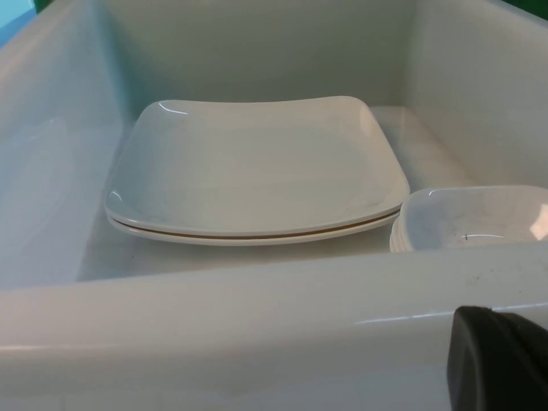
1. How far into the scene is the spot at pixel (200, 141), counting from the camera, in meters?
0.50 meters
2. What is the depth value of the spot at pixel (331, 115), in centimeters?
55 centimeters
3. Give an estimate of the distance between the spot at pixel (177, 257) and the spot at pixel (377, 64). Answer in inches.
14 inches
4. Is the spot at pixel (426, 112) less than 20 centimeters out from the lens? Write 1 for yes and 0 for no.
0
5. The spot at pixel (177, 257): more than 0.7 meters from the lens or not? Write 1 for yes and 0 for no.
0
